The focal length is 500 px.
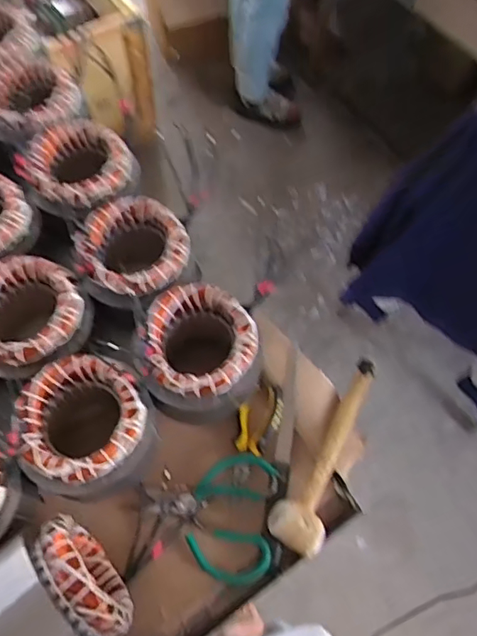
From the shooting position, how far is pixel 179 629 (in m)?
0.573

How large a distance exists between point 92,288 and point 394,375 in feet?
5.183

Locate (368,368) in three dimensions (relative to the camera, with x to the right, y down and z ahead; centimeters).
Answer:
(18.5, 7.2, 70.6)

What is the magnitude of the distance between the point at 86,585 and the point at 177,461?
0.658ft

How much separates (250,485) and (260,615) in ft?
3.060

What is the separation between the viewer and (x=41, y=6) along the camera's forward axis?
6.058 ft

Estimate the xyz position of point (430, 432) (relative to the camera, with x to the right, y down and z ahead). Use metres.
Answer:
(0.704, 0.419, 1.823)

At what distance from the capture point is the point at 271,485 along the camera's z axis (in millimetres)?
624

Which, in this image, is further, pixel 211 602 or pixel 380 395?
pixel 380 395

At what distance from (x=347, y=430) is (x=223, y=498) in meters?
0.186

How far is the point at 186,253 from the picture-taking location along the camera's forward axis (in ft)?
2.083

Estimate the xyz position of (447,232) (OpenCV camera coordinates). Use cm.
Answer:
(52.2, -21.4, 123.1)

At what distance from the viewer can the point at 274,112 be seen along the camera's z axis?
2.200m

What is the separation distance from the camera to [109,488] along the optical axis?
57.8 centimetres

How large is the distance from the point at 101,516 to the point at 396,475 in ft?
4.285

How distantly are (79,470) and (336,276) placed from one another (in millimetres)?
1675

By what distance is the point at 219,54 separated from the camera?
2.161 m

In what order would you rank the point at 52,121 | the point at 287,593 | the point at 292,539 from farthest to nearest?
the point at 287,593 → the point at 52,121 → the point at 292,539

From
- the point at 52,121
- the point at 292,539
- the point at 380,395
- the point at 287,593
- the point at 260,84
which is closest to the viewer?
the point at 292,539

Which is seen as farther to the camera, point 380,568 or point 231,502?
point 380,568

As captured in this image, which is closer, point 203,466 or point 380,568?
point 203,466

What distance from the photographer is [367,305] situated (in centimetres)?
150.9

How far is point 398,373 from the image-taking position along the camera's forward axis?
1951 mm
